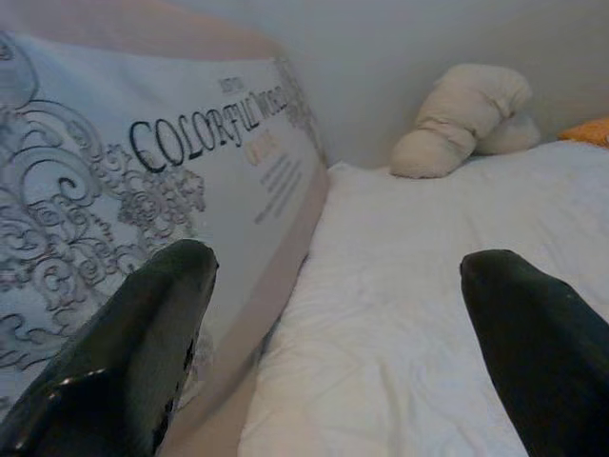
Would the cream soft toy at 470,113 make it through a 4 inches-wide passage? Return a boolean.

false

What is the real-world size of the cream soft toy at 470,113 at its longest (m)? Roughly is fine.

0.35 meters

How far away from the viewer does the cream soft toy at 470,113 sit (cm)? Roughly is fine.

101 centimeters

